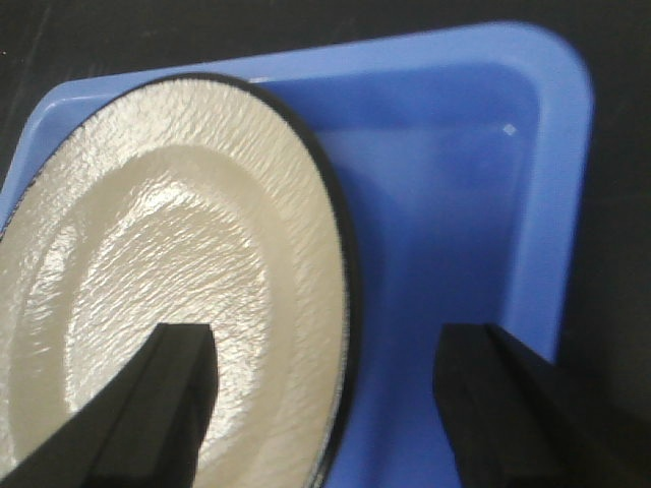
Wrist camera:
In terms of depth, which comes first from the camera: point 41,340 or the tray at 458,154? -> The tray at 458,154
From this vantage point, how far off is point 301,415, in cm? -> 16.9 cm
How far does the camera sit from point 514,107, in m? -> 0.196 m
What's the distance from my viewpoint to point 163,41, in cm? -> 34.5 cm
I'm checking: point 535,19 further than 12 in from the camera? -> Nope
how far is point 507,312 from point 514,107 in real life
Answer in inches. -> 3.4 in
